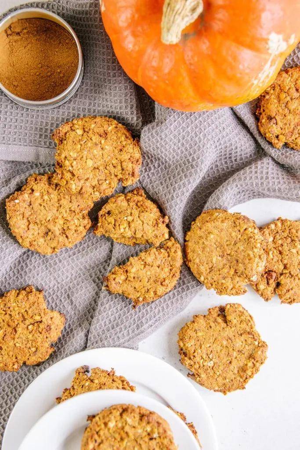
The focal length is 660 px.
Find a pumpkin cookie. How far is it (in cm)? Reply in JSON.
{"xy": [222, 348], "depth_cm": 54.1}
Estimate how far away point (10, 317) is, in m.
0.53
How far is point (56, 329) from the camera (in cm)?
53.7
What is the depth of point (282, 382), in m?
0.56
